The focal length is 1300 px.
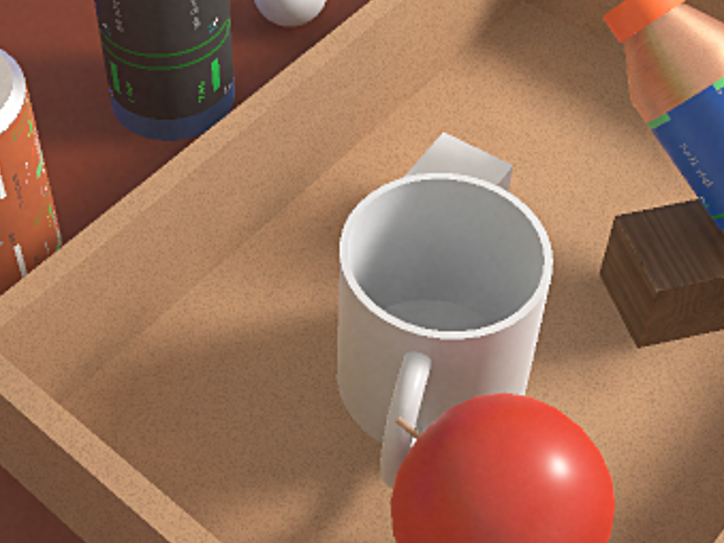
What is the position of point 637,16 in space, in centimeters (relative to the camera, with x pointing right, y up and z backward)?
(10.8, 10.1, -52.0)

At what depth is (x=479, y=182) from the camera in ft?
1.674

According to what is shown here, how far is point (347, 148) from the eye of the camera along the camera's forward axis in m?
0.628

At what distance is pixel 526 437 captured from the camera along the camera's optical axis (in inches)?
16.64

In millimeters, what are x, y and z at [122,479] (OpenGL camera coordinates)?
(-81, -70, -439)

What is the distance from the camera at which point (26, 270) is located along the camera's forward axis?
0.538 meters

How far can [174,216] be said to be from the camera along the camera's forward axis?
1.747 ft

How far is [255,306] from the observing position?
1.881 feet

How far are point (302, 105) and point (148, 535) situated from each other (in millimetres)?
212

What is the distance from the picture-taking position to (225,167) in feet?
1.787

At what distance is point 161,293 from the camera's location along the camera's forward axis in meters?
0.558

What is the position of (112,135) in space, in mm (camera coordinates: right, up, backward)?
(-124, 67, -638)

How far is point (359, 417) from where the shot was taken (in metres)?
0.534
